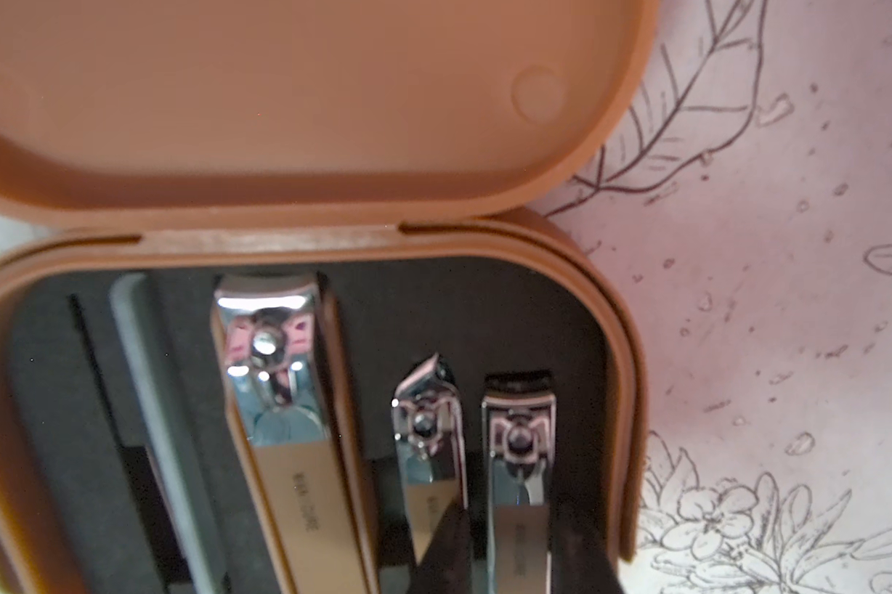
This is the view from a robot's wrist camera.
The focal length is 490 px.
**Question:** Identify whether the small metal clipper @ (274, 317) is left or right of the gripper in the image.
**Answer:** Left

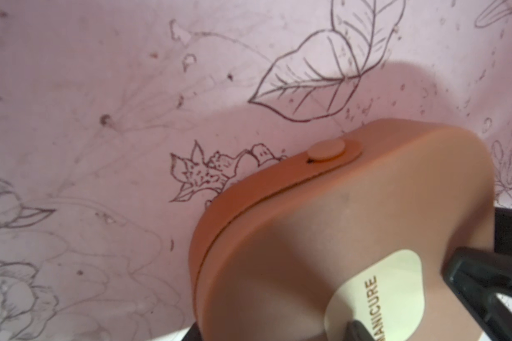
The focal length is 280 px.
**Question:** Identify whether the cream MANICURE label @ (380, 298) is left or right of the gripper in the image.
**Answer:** Right

